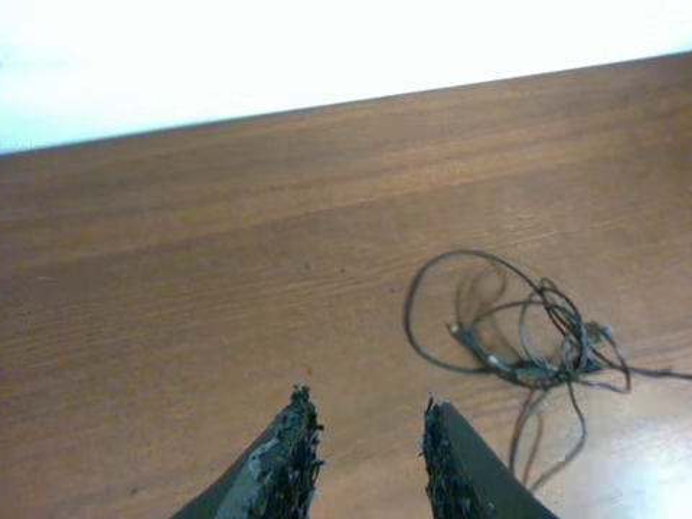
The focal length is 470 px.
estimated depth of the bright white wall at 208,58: 0.507 m.
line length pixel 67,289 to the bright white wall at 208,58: 0.283 m.
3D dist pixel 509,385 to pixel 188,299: 0.353 m.
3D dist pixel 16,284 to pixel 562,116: 0.688 m.
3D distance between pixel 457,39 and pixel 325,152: 0.212 m.
